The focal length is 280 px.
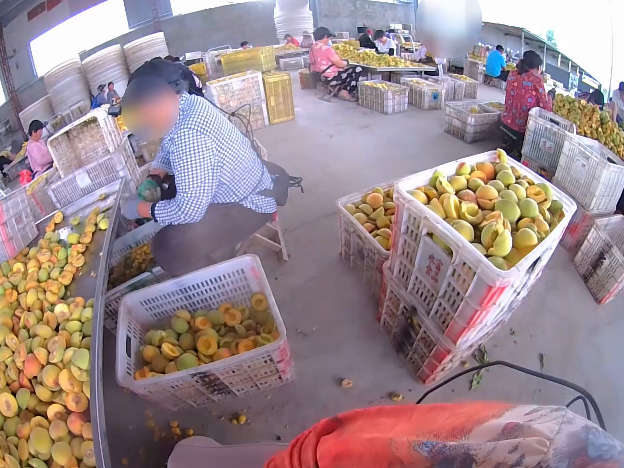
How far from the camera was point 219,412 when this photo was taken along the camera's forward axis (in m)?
0.703

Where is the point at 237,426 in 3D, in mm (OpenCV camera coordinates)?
(-234, 627, 744)

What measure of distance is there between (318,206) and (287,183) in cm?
52.0

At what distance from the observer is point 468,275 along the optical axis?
516mm

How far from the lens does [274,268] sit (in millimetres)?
1264

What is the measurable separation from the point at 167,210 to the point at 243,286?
1.245ft

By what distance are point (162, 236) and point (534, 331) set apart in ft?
4.802

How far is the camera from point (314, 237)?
56.81 inches

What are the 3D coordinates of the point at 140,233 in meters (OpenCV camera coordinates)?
(-0.825, -0.012, 1.182)

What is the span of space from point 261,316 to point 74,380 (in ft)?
2.201

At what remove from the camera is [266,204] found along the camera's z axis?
41.51 inches

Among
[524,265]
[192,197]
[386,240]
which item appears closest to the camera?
[524,265]

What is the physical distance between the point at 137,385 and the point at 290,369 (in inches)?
19.42

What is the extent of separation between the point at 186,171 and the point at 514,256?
2.972 feet

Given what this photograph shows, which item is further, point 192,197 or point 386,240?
point 386,240

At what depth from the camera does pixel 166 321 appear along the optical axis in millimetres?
931

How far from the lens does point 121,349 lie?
66.5 cm

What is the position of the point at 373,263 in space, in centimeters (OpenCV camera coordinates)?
(21.3, 10.0, 96.3)

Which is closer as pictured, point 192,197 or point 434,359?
point 434,359

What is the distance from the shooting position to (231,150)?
890 millimetres

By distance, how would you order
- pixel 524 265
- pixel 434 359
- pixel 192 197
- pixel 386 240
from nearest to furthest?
pixel 524 265 → pixel 434 359 → pixel 192 197 → pixel 386 240

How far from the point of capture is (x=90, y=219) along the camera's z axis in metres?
0.965
